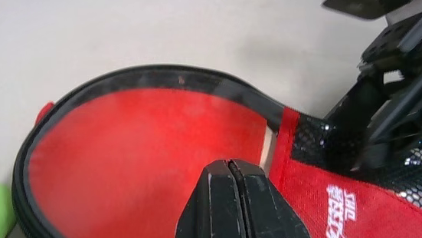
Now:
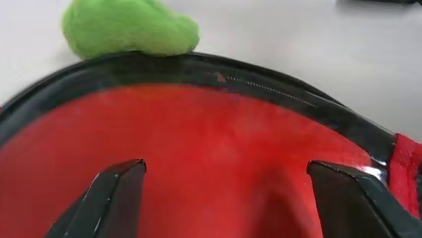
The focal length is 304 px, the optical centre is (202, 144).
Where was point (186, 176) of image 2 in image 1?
[181, 126]
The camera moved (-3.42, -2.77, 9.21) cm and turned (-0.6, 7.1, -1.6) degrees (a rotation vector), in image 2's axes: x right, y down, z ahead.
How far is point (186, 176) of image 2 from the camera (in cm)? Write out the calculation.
In image 1: (181, 126)
Lens distortion: small
With the camera's turn undone = (181, 126) rotated by (0.6, -7.1, 1.6) degrees = (143, 121)
Parallax in y = 121 - 176 = -55 px
Pixels from centre = 121 - 144 = -23 px
Depth = (focal length × move down - pixels from centre × move ahead) / parallax = (304 × (-2.77) - (-23) × 9.21) / (-55) = (-842.08 - (-211.83)) / (-55) = -630.25 / (-55) = 11.5 cm
